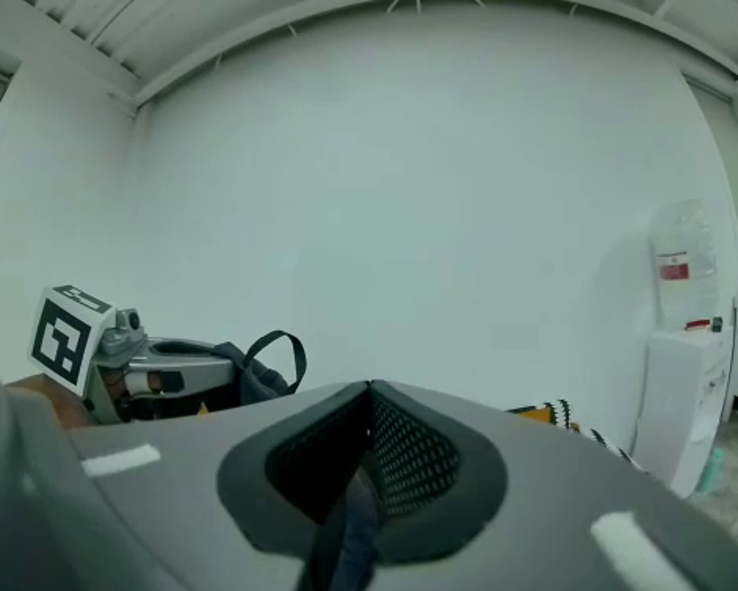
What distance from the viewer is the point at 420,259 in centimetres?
98.2

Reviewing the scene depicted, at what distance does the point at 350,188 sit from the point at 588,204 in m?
1.160

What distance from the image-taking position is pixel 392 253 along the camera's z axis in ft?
3.319

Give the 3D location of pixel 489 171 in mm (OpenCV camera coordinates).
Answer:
(550, -555, 913)

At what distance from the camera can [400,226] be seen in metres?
1.005

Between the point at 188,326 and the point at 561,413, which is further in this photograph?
the point at 188,326

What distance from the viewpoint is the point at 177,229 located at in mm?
1329

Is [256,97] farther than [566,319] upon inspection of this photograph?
Yes

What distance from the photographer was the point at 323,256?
3.576ft

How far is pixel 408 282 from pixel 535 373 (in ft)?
2.299

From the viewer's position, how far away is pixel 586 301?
0.838 m

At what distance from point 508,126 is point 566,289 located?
2.720 feet

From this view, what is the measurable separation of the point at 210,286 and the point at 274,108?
45.90 inches

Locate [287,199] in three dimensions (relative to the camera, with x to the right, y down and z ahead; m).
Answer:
(-0.429, -0.492, 1.138)

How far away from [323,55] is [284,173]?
0.934 metres

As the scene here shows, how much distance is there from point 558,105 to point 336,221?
53.64 inches

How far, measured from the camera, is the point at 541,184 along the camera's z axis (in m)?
0.863

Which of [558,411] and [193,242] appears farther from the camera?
[193,242]

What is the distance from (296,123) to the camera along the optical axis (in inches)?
44.80

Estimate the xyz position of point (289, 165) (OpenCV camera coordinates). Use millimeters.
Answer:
(-441, -699, 1141)

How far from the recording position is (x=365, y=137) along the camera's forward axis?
3.438 feet
